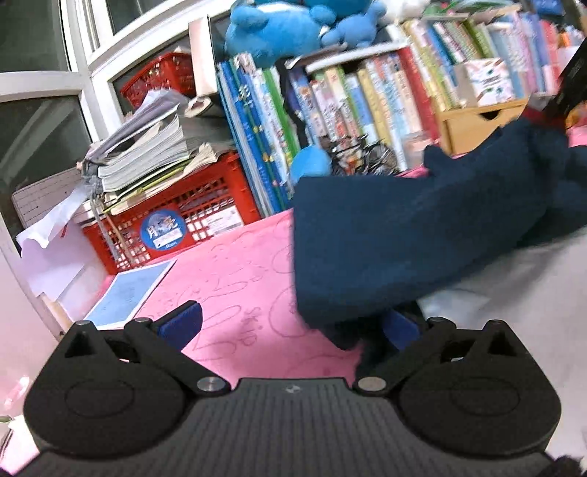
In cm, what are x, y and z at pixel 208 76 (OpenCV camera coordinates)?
(-13.5, -26.0, 37.3)

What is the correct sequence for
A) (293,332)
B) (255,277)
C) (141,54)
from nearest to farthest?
(293,332), (255,277), (141,54)

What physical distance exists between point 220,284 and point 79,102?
26.57 inches

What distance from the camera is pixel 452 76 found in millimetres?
424

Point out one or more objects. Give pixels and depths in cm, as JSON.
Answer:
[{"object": "pink cover", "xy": [228, 279], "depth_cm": 32.3}, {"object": "red crate", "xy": [176, 224], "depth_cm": 45.8}, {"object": "blue notebook", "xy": [128, 294], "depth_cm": 39.2}]

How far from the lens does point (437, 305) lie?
0.487 feet

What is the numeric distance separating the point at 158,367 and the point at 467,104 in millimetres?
604

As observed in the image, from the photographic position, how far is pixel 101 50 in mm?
477

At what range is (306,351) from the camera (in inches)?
7.13

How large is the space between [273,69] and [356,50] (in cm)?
15.0

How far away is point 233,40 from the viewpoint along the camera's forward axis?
1.248ft

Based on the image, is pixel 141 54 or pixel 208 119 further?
pixel 141 54

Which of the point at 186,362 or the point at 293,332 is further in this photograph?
the point at 293,332

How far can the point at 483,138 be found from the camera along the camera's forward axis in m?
0.404

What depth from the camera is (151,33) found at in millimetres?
489

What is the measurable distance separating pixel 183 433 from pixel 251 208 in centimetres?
41.6

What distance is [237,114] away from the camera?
0.403 metres

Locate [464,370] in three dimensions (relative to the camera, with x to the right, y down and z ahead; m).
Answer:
(0.045, 0.035, 0.056)
